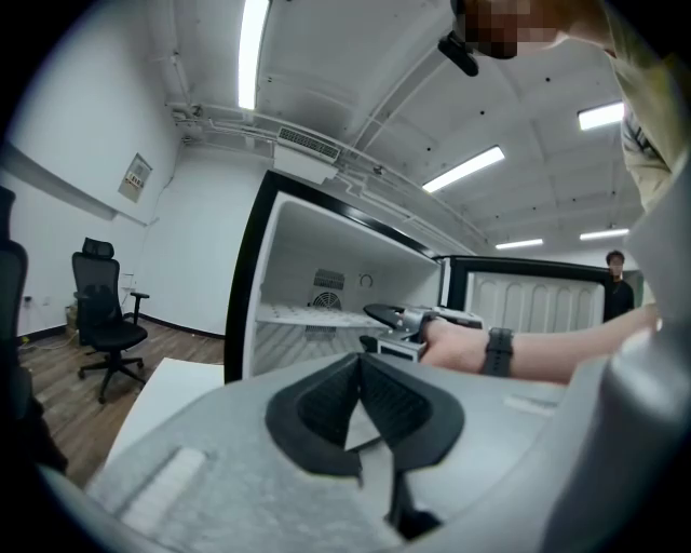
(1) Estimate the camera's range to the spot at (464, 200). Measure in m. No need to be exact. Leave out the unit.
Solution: 3.33
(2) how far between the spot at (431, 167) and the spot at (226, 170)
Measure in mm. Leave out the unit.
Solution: 3848
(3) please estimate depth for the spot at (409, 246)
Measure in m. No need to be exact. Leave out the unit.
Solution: 0.32
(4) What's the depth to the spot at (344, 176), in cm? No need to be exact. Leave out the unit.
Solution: 257
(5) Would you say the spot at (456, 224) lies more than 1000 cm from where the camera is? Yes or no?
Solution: no
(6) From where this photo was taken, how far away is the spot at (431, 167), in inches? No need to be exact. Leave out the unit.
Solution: 106
